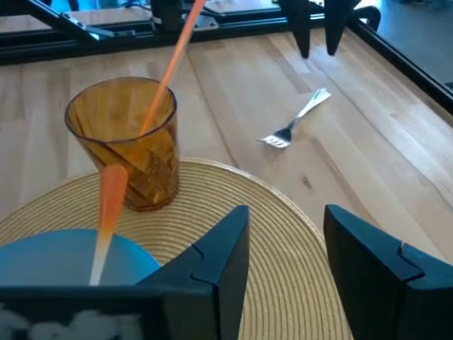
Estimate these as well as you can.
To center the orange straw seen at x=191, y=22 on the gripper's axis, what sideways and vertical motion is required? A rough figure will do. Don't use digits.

left by seventy-one millimetres; up by eighty millimetres

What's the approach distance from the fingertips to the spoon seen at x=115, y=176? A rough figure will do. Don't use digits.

one hundred seven millimetres

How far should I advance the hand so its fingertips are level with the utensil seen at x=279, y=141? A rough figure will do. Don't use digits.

three hundred millimetres

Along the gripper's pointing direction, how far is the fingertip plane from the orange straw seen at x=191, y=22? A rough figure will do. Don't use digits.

one hundred ninety millimetres

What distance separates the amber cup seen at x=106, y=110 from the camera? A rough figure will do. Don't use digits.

two hundred eighty-four millimetres

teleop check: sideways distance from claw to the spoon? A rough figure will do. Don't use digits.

left by one hundred fifteen millimetres

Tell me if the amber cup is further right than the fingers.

no

